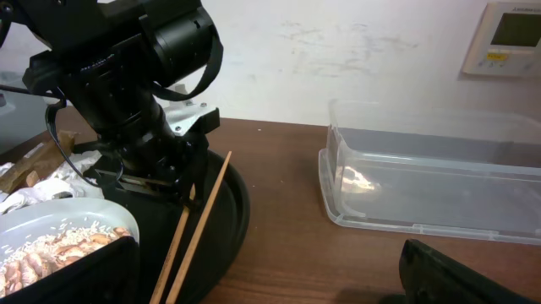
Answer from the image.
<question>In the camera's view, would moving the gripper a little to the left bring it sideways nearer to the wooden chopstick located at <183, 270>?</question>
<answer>Yes</answer>
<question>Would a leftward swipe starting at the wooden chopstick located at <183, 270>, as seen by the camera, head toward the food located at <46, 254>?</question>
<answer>Yes</answer>
